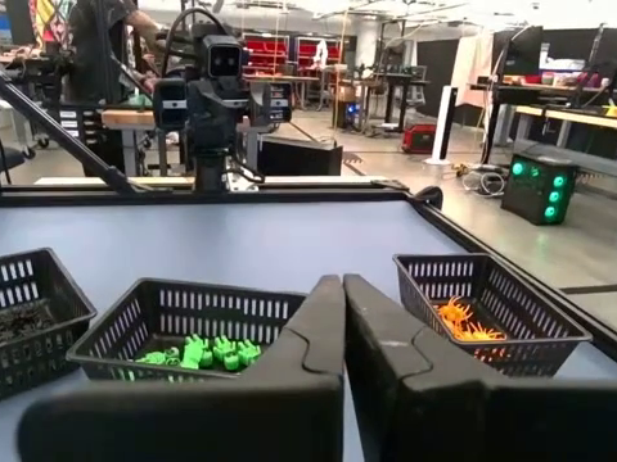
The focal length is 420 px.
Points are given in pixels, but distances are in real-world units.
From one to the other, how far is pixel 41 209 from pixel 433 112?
4.885 metres

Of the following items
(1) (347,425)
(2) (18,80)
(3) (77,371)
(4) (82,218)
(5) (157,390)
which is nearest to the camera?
(5) (157,390)

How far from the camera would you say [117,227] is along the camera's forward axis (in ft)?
1.997

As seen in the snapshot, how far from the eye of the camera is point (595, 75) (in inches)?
138.73

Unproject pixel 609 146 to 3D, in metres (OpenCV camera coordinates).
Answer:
(2.317, -0.647, 3.238)

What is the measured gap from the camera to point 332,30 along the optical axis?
4.692 m

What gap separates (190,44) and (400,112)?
4792mm

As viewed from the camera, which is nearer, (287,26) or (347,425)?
(347,425)

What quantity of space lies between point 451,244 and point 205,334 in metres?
0.403

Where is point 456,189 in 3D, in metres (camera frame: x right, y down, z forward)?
(1.444, -0.408, 4.096)

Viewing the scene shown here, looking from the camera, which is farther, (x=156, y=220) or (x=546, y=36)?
(x=546, y=36)

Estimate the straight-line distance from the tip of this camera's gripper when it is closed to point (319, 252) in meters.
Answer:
0.463

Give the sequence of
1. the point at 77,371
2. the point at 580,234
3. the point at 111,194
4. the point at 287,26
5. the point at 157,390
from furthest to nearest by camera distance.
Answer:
the point at 287,26 → the point at 580,234 → the point at 111,194 → the point at 77,371 → the point at 157,390

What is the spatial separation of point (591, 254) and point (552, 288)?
2827 millimetres

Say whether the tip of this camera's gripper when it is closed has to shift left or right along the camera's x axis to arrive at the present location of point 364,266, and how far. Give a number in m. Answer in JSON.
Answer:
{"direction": "right", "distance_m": 0.064}

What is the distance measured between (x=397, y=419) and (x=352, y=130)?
5425 millimetres

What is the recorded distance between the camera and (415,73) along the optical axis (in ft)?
15.631

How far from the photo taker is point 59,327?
0.291m

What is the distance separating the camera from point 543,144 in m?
3.732

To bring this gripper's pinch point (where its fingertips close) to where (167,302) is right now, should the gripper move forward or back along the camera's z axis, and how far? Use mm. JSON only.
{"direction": "forward", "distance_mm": 261}

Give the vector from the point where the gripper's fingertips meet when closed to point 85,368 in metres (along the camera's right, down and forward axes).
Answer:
(-0.152, 0.072, 0.156)

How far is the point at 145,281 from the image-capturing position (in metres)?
0.363

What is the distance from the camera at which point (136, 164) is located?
203.1 cm

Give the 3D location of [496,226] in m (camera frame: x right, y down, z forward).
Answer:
(1.434, -0.035, 3.209)

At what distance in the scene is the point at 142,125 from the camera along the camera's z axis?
6.198 feet

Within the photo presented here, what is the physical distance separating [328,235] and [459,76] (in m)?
4.489

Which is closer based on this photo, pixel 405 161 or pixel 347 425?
pixel 347 425
